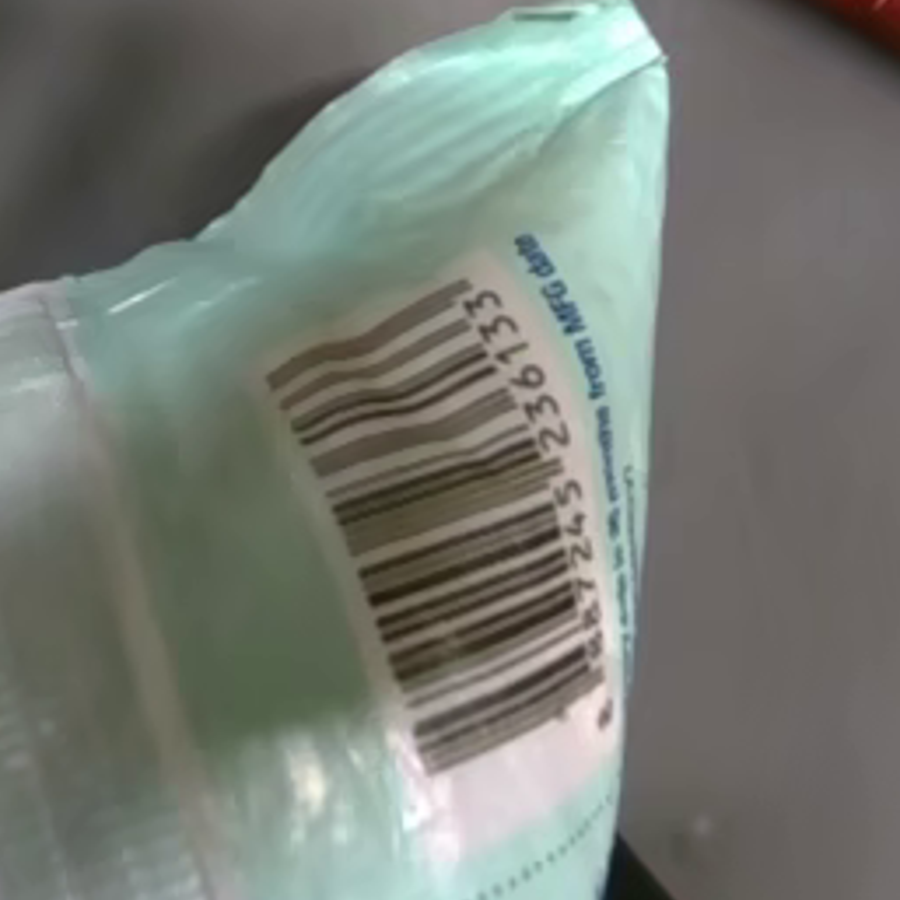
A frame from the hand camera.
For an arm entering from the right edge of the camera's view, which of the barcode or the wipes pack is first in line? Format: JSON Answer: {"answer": "the barcode"}
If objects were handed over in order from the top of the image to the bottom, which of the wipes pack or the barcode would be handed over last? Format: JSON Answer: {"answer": "the wipes pack"}
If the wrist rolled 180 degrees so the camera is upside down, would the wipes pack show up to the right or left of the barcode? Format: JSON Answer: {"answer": "right"}
